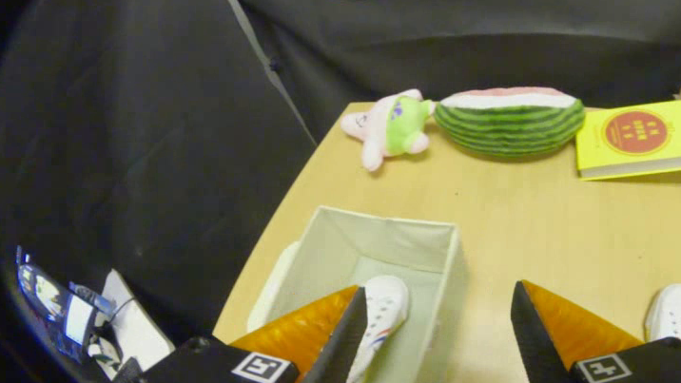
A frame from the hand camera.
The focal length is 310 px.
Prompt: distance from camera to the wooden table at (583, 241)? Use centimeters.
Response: 35.6

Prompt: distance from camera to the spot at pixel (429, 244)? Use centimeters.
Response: 35.3

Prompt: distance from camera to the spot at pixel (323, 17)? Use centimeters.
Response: 65.2

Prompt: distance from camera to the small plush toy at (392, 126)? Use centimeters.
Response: 57.6

